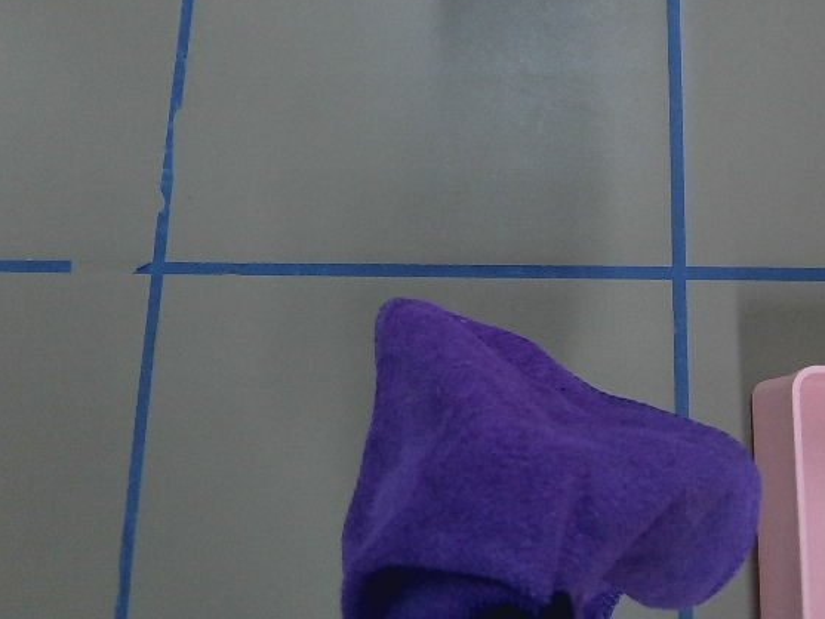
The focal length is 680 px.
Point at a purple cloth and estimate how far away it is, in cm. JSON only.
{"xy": [467, 464], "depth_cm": 16.0}
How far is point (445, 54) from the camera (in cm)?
55.4
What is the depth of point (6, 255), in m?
0.552
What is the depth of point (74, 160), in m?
0.562
